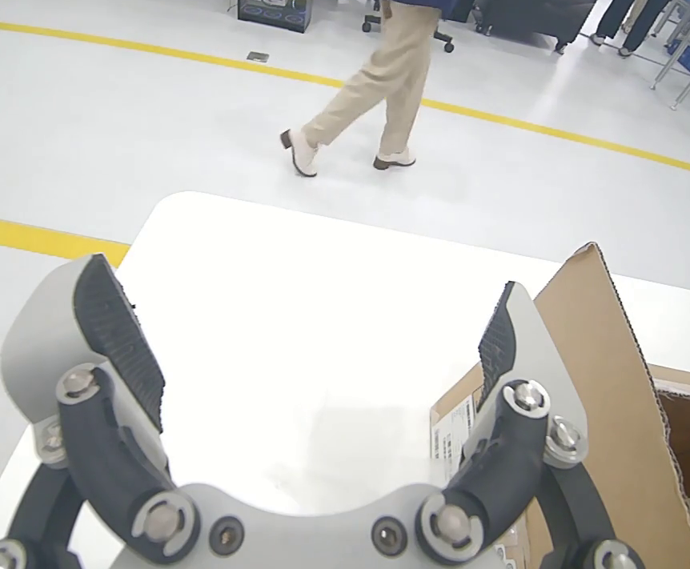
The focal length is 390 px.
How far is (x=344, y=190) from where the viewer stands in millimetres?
1557

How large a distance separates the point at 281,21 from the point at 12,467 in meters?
2.820

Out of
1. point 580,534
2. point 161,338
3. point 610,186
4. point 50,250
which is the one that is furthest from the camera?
point 610,186

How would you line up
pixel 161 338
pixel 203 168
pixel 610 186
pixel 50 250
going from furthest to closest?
pixel 610 186
pixel 203 168
pixel 50 250
pixel 161 338

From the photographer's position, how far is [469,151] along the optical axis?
189.8cm

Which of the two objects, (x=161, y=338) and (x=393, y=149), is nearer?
(x=161, y=338)

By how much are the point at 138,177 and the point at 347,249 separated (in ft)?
3.937

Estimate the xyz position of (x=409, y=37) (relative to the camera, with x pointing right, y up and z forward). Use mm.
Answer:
(208, 788, 1186)

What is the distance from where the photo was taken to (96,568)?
280 millimetres

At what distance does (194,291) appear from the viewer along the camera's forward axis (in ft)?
1.510

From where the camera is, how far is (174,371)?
0.398m

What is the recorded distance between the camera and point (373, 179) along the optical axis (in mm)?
1629

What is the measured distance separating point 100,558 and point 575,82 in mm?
3480

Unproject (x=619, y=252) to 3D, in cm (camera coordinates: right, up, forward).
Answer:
(116.5, 13.6, 167.0)

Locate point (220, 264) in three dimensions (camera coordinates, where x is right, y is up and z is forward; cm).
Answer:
(-16.4, 2.6, 49.3)

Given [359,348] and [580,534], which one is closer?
[580,534]

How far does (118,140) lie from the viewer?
4.850 feet

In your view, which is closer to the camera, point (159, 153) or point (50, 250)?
point (50, 250)

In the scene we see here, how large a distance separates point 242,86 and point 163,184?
0.832 m

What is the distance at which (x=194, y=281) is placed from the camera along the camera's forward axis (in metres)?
0.470

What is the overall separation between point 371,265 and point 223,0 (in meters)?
2.925

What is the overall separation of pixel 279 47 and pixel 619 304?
253.4 centimetres

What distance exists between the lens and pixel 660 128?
8.383 ft
